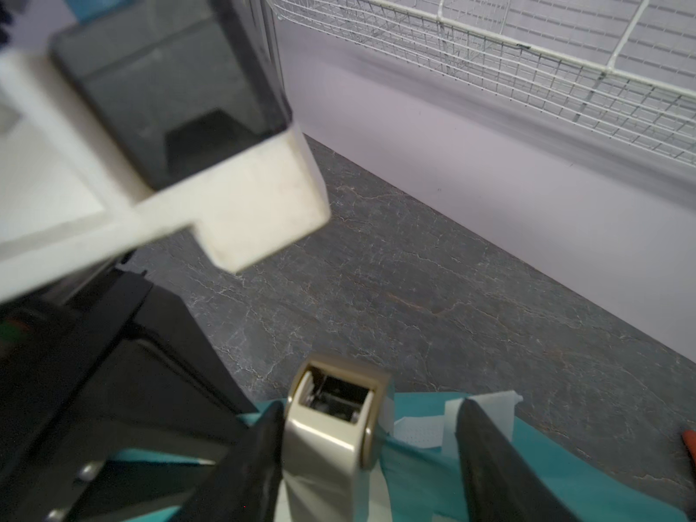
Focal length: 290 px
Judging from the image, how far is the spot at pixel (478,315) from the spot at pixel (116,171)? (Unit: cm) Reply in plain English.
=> As the crow flies, the spot at pixel (478,315) to the spot at pixel (116,171) is 43.0 cm.
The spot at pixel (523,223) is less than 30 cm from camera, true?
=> no
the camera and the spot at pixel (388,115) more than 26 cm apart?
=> yes
